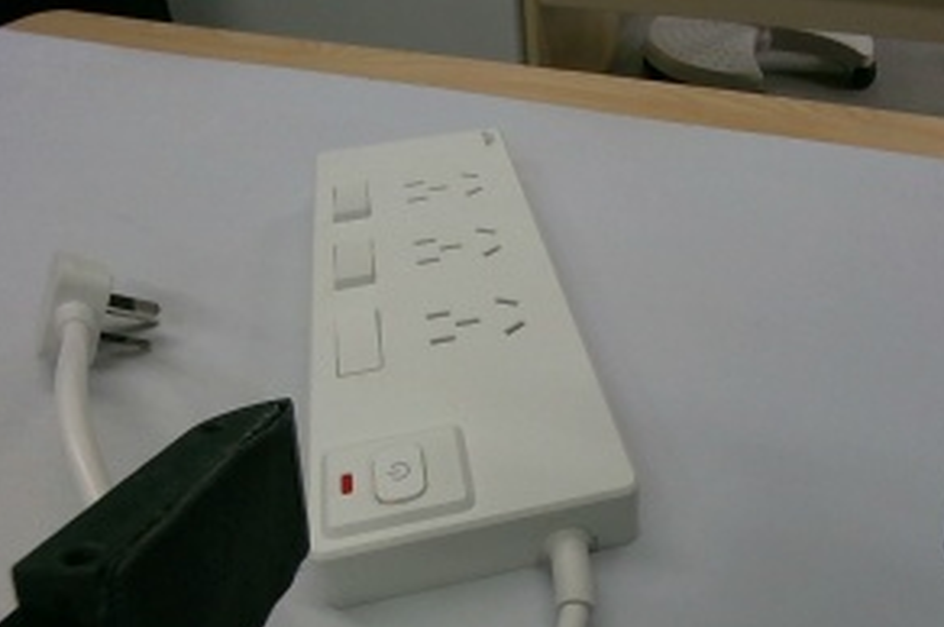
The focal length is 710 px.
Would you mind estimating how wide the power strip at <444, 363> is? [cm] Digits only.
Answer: 8.7
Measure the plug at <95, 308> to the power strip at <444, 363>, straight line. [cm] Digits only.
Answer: 12.5
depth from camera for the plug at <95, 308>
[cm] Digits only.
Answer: 23.7
